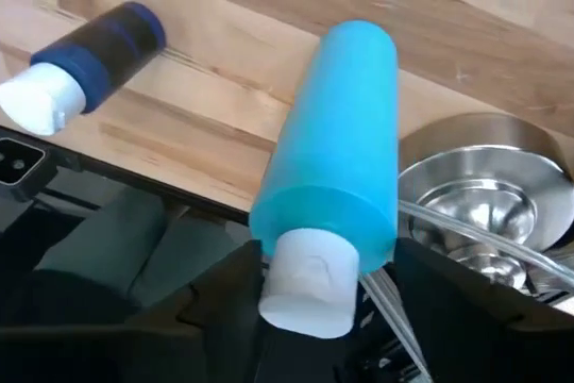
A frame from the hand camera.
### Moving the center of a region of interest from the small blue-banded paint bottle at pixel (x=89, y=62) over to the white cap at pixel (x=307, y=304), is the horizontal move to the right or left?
right

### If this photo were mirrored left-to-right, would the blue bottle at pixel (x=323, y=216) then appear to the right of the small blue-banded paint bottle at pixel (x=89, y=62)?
no

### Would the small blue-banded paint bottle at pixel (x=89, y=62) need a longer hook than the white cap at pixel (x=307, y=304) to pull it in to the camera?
yes

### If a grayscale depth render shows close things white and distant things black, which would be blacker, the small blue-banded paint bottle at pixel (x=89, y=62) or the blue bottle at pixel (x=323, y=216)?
the small blue-banded paint bottle

